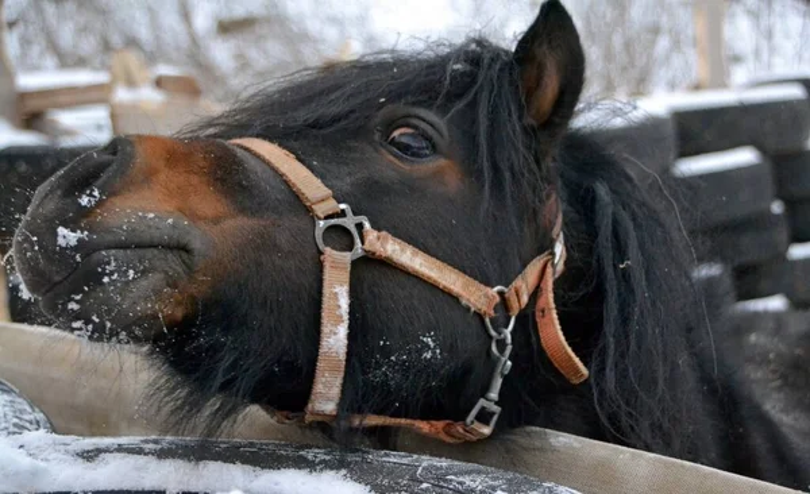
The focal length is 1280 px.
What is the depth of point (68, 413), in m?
1.347
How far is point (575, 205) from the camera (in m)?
1.326
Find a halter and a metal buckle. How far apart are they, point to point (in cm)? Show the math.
Halter: pixel (432, 276), depth ≈ 115.6 cm
Metal buckle: pixel (497, 373), depth ≈ 120.8 cm
Difference in the image plane ≈ 11.1 cm
Depth difference = 120.8 − 115.6 = 5.2 cm
Total distance = √(difference in the image plane² + depth difference²) = √(11.1² + 5.2²) = 12.3 cm
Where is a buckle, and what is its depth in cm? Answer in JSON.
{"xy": [344, 224], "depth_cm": 111.8}
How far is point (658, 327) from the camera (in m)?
1.265
